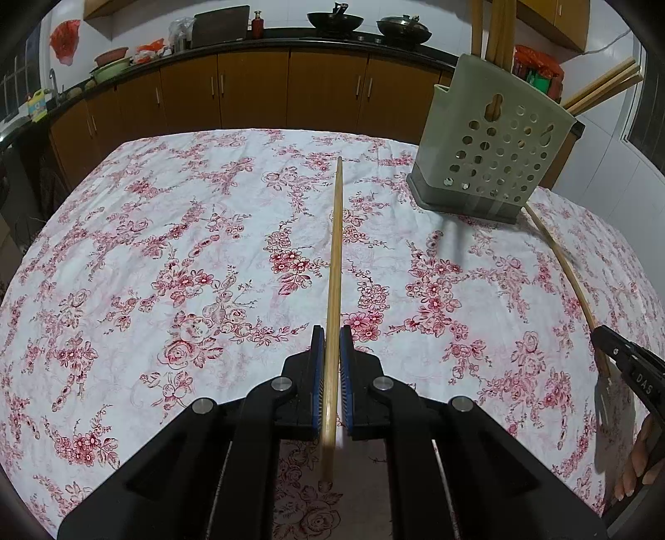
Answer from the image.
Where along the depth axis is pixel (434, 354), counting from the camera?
approx. 13.1 cm
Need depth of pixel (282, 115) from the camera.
approx. 116.7 cm
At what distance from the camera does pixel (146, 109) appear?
approx. 100.9 cm
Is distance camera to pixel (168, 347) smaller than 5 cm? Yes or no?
no
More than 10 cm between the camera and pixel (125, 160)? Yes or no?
yes
